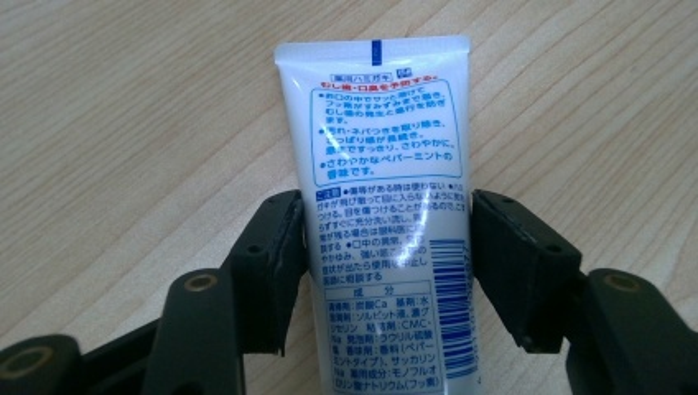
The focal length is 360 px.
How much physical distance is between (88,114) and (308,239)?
94 mm

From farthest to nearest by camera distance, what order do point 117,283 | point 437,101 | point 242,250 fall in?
point 117,283, point 437,101, point 242,250

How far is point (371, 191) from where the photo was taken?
9.2cm

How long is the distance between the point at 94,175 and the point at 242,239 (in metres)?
0.079

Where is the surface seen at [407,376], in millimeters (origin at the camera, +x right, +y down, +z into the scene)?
(13, 40, 80)

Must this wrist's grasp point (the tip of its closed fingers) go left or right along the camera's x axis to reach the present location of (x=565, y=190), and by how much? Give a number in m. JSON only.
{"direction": "right", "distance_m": 0.062}

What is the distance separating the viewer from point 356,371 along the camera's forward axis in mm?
83

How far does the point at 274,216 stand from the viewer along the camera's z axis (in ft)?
0.270

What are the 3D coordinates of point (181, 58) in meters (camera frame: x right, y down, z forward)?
(-0.057, -0.048, 0.122)

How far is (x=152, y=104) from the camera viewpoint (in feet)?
0.395

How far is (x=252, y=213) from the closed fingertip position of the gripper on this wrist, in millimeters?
42

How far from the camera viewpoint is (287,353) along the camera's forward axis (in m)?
0.114

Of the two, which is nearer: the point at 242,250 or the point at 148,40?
the point at 242,250

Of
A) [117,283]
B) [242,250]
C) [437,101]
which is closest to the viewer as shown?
[242,250]

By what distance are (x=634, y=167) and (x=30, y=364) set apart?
0.160 metres

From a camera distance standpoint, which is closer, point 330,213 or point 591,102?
point 330,213

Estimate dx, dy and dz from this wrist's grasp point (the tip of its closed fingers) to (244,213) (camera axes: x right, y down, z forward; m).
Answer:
(-0.044, -0.002, 0.004)

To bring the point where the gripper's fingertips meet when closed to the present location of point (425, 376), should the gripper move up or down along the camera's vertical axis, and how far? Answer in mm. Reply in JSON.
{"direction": "down", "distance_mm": 33}

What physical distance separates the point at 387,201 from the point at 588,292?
4.6 centimetres

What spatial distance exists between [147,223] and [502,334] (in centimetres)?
12.1

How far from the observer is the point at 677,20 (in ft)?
0.401

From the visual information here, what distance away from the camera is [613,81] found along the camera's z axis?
0.121 metres

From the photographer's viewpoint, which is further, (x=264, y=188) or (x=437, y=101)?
(x=264, y=188)

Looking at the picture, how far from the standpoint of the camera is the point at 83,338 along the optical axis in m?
0.114

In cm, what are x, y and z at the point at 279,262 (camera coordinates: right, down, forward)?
(-1.4, 1.3, 7.1)

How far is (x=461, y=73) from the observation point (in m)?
0.097

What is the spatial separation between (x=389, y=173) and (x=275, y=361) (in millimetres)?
71
